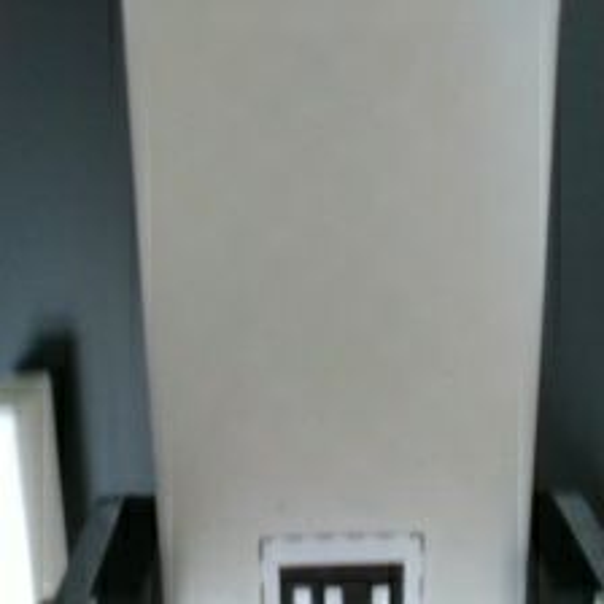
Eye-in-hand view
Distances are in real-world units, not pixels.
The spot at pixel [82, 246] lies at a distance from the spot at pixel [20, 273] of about 3.3 centimetres.
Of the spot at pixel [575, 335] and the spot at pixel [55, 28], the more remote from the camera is the spot at pixel [575, 335].
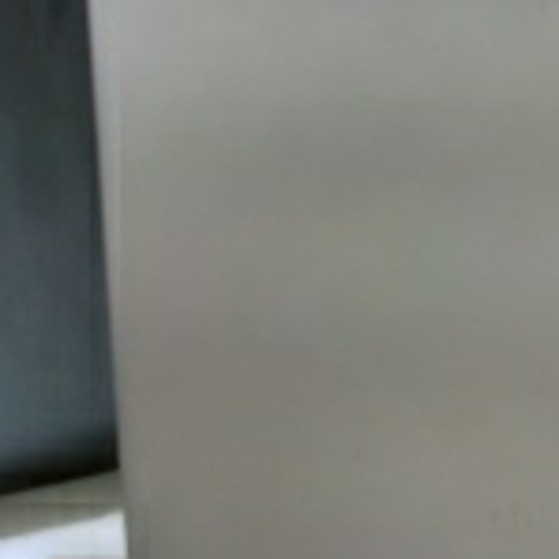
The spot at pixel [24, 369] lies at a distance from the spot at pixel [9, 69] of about 7.2 centimetres.
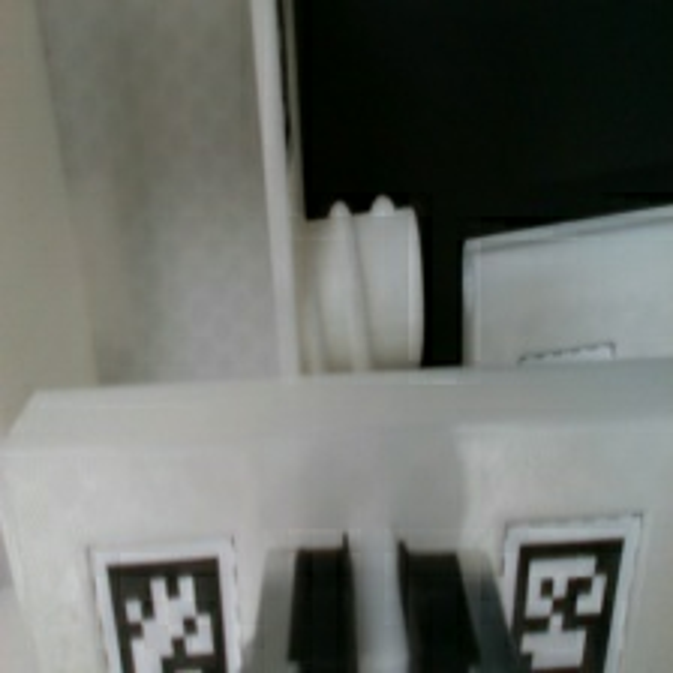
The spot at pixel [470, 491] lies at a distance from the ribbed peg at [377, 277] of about 3.4 centimetres.
